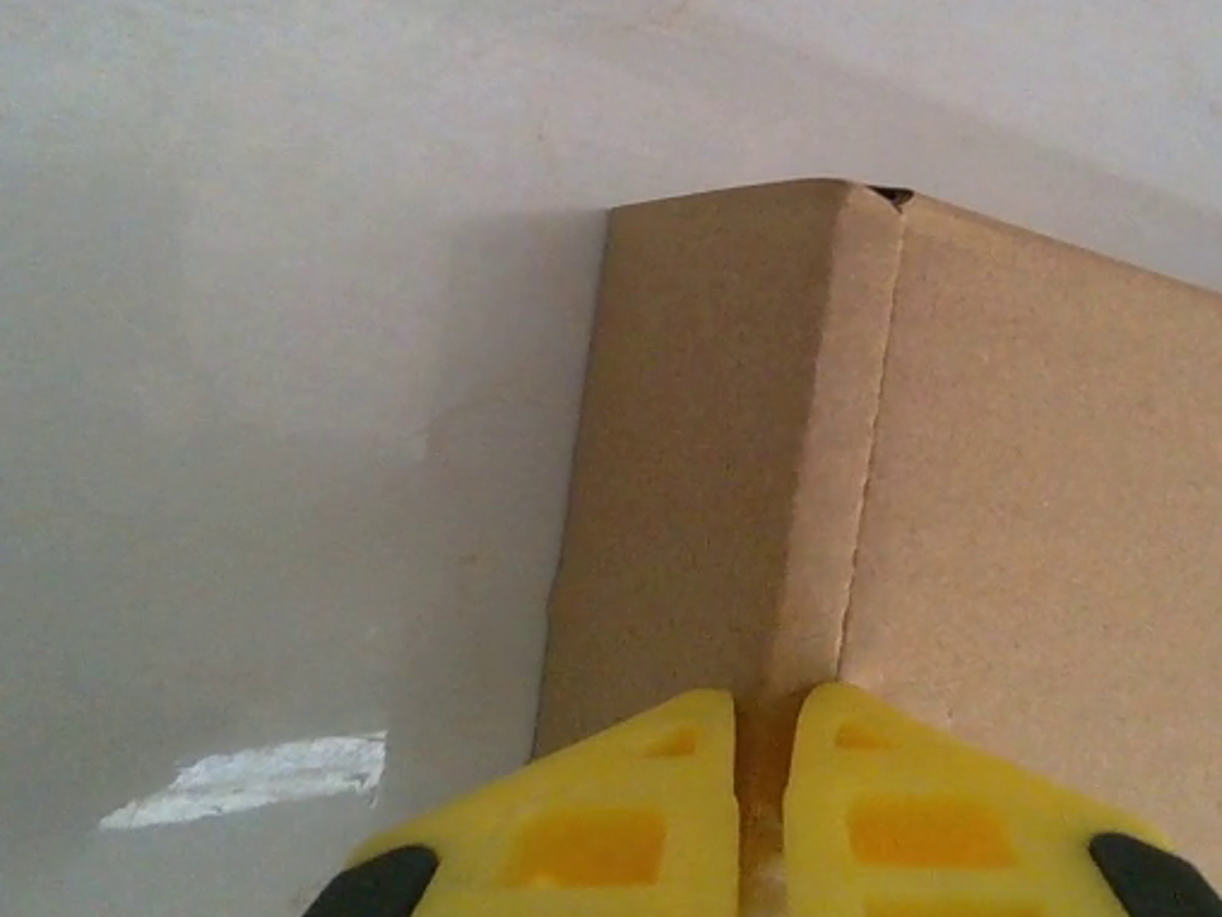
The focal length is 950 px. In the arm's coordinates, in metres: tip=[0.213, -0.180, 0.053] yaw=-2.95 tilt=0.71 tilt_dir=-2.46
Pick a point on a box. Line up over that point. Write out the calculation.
Box: at (1129, 535)
Spot straight below the gripper: (635, 660)
Offset right in the picture: about 0.052 m
Offset up in the picture: about 0.012 m
Picture right, in the arm's axes = (cos(yaw), sin(yaw)) = (cos(-2.95), sin(-2.95)) = (-0.982, -0.190)
Picture up, in the arm's axes = (-sin(yaw), cos(yaw)) = (0.190, -0.982)
Move = offset right * picture right + offset up * picture up = 0.052 * (-0.982, -0.190) + 0.012 * (0.190, -0.982) = (-0.049, -0.022) m
Target = tip + move = (0.213, -0.180) + (-0.049, -0.022) = (0.164, -0.202) m
Length of the move = sqrt((-0.049)^2 + (-0.022)^2) = 0.054 m
Already lined up (within 0.02 m)? 0.054 >= 0.02, so no
